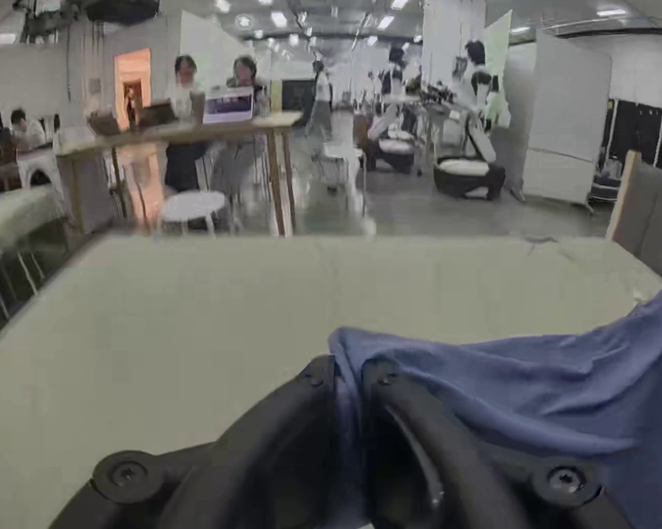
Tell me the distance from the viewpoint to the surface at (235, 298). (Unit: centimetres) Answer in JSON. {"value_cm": 62.4}
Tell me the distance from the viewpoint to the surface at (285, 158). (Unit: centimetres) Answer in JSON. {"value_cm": 205.1}
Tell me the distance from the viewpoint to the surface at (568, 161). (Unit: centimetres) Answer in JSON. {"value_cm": 228.4}
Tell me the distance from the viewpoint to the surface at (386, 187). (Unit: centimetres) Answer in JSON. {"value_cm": 286.0}
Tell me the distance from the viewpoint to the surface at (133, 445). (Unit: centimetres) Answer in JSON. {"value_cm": 32.0}
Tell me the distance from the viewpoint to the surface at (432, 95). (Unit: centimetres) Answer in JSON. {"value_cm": 239.8}
